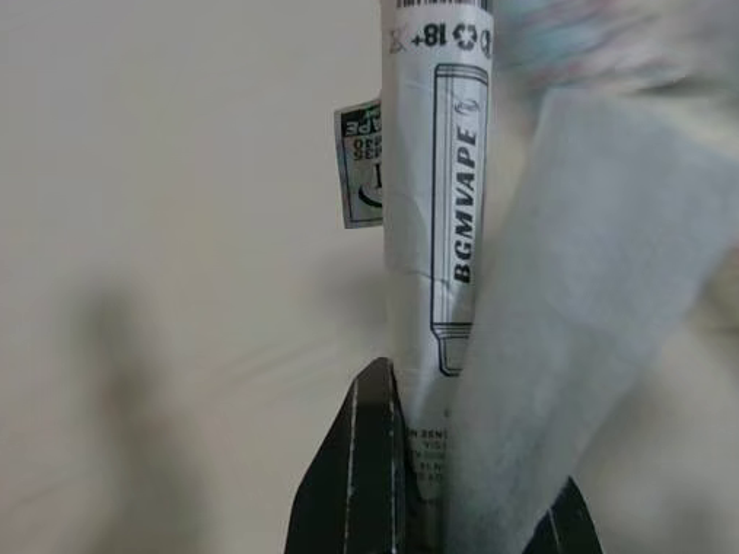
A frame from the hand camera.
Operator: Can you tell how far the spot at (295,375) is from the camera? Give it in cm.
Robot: 21.8 cm.
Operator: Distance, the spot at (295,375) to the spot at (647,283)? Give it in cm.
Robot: 16.8 cm.
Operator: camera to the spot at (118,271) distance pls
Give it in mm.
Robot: 213 mm.
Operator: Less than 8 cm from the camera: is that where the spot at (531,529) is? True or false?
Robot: True.
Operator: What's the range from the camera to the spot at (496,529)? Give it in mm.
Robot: 65 mm.
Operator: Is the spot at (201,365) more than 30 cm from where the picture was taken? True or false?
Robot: False.
